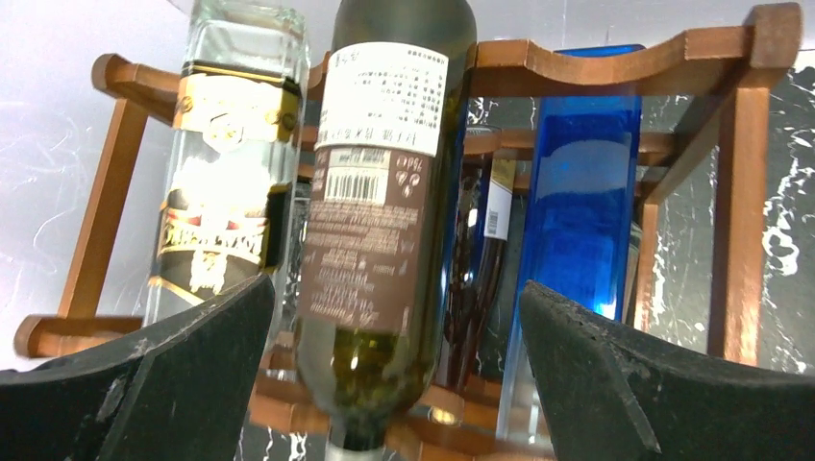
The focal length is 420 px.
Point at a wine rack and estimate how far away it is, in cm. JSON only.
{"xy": [720, 64], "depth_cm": 18.4}
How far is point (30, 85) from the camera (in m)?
0.335
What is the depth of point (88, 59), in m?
0.374
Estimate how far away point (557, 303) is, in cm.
11.6
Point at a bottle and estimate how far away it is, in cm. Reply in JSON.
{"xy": [378, 249], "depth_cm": 17.7}
